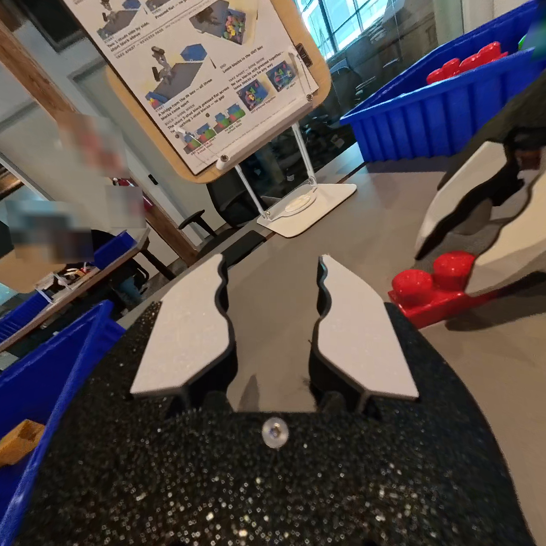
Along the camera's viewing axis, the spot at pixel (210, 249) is 1.633m out.
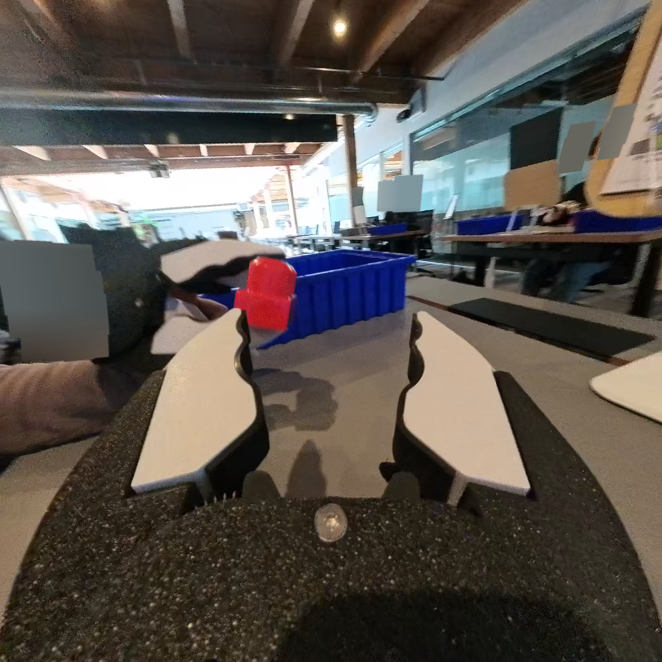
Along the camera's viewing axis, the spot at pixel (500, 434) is 0.068m out.
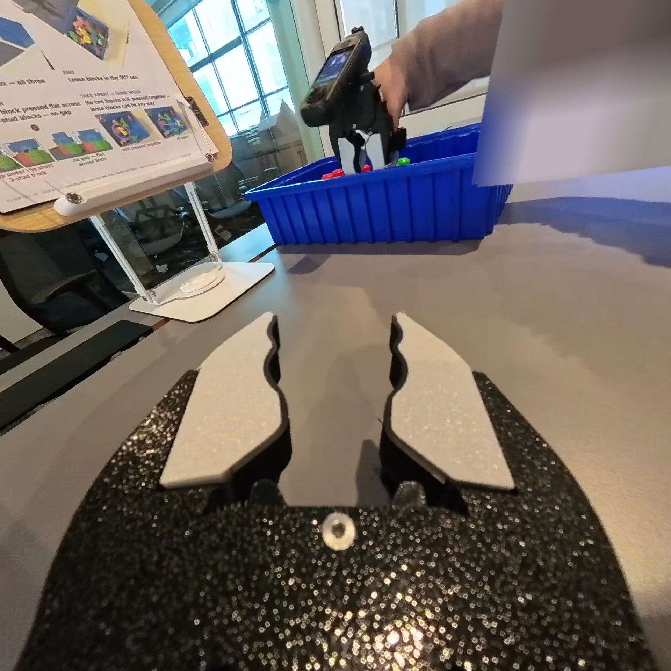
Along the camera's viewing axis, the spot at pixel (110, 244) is 0.371m out.
